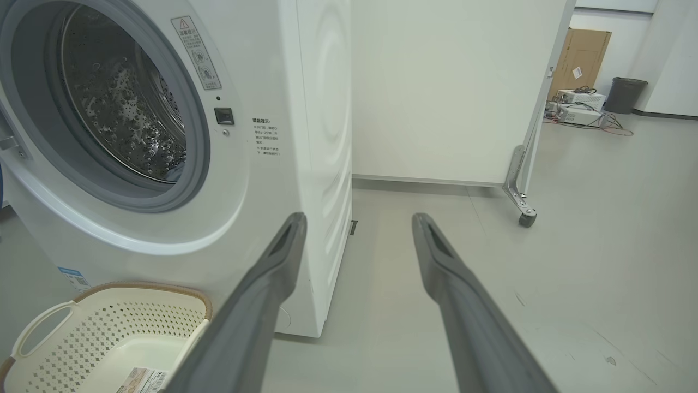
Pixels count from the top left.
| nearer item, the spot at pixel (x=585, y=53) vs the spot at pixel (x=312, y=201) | the spot at pixel (x=312, y=201) |
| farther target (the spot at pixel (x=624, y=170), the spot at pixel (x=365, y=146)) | the spot at pixel (x=624, y=170) |
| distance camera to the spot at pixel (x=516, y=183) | 104cm |
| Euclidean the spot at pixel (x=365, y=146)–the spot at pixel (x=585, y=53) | 340cm |
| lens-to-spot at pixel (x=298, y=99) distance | 32cm |
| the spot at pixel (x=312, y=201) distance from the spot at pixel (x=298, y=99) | 15cm |
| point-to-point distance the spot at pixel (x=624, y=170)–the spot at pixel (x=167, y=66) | 203cm |
